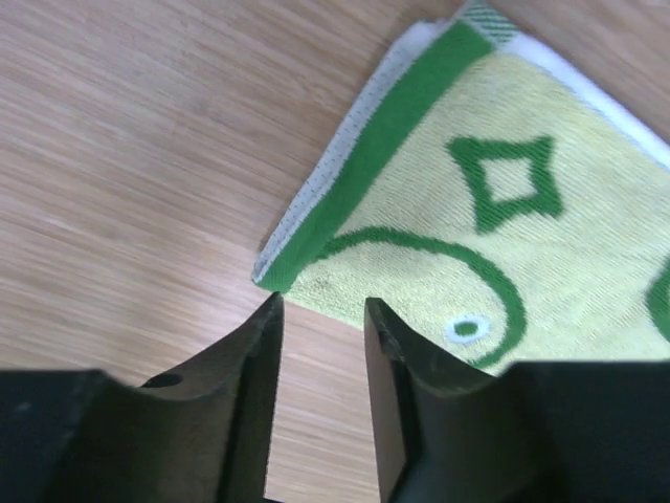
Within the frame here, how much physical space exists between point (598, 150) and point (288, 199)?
0.107m

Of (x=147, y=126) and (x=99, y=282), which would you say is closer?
(x=147, y=126)

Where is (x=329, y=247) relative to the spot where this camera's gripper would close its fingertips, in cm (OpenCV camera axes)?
(0.1, -2.0, 0.6)

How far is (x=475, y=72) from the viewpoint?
0.117 m

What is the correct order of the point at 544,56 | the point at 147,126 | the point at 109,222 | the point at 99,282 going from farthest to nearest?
the point at 99,282, the point at 109,222, the point at 147,126, the point at 544,56

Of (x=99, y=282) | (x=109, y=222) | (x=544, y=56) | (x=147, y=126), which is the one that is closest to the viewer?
(x=544, y=56)

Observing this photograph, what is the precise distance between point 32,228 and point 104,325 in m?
0.059

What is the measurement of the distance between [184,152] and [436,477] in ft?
0.419

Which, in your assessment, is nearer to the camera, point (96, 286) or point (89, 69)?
point (89, 69)

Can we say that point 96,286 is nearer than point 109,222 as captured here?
No

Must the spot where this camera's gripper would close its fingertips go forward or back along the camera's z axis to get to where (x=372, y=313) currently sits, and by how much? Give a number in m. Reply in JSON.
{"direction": "back", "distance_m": 0.027}

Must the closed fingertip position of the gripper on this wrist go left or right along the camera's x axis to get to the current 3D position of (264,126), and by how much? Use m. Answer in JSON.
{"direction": "left", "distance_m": 0.021}

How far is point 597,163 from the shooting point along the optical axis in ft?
0.446

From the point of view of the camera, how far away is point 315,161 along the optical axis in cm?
14.4

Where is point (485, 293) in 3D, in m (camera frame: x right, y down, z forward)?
(0.063, 0.017, 0.173)

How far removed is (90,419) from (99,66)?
5.12 inches

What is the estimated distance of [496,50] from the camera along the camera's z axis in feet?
0.373

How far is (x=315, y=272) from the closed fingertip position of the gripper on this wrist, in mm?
18

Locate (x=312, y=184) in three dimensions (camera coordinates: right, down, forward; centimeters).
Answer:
(-0.8, -2.5, 14.7)

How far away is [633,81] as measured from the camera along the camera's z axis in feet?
0.404

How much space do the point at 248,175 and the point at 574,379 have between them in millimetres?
131

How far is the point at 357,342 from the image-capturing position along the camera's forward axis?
20.4cm

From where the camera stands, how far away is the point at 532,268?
0.164 m

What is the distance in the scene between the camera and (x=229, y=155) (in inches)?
5.66

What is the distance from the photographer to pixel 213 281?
0.182 meters

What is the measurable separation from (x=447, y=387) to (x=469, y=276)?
4.10 inches

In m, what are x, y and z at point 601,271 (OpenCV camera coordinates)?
(0.106, 0.007, 0.162)
